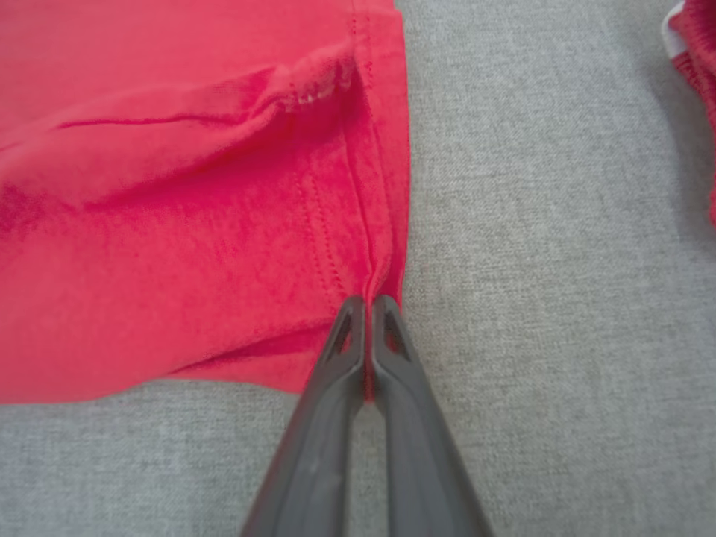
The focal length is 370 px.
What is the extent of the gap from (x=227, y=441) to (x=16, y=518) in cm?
6.6

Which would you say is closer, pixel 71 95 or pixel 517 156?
pixel 517 156

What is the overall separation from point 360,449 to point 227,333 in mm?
49

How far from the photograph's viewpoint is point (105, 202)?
12.1 centimetres

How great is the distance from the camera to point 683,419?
87 mm

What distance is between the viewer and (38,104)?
144mm

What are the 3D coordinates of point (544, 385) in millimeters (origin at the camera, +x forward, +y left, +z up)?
(93, -49, -31)

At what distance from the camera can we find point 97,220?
12.1 centimetres

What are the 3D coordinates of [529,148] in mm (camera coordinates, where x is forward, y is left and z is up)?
(114, -55, 38)

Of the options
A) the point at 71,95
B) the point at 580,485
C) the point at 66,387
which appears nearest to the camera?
the point at 580,485

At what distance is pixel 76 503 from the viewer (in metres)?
0.10

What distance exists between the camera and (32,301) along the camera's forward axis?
116 mm

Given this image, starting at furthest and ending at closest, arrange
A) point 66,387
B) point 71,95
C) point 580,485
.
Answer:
point 71,95 → point 66,387 → point 580,485

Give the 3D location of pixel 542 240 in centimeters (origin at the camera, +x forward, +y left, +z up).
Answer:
(10.4, -5.4, 0.8)

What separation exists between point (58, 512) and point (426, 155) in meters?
0.15

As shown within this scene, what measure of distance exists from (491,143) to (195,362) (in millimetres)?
112

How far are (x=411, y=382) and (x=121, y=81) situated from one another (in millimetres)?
155

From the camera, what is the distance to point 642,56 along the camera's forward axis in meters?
0.12

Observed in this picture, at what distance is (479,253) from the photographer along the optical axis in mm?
105

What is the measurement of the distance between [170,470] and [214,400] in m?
0.02

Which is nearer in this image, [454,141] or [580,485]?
[580,485]

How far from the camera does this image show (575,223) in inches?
4.11

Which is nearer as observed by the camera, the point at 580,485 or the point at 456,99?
the point at 580,485
